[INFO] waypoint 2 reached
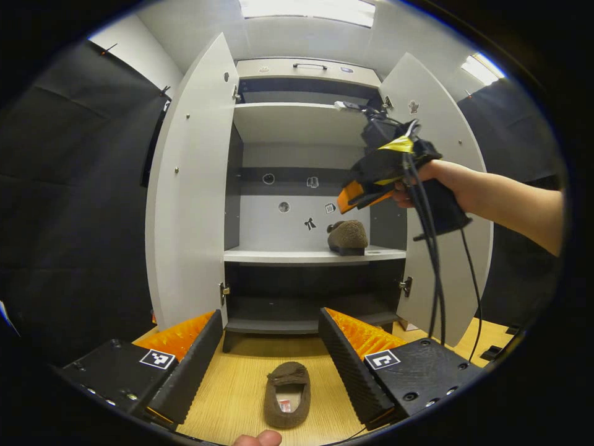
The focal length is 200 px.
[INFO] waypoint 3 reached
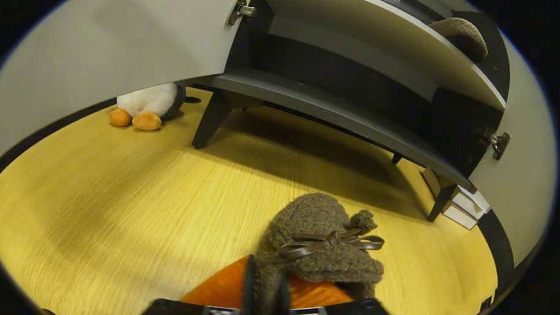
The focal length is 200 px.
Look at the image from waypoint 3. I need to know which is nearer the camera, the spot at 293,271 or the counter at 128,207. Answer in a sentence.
The closer one is the spot at 293,271.
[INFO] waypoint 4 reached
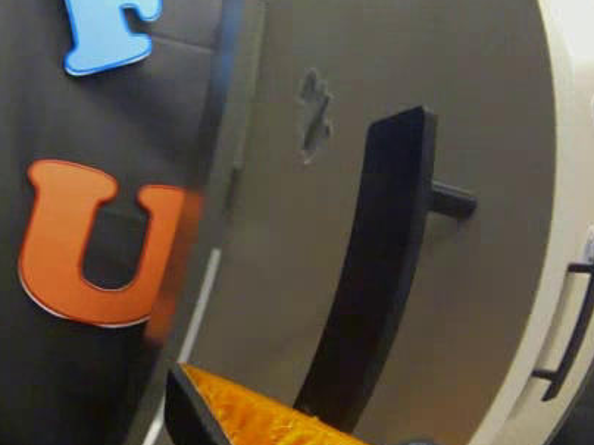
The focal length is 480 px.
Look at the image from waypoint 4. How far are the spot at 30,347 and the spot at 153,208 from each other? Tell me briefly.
approx 42.4 centimeters
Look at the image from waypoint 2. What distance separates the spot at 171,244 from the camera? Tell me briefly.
Depth: 21.4 centimeters.
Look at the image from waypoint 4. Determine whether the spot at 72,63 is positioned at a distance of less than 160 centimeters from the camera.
yes
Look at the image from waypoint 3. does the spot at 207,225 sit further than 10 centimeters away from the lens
yes
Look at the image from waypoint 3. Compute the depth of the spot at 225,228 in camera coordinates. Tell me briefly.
Around 17.5 centimeters.
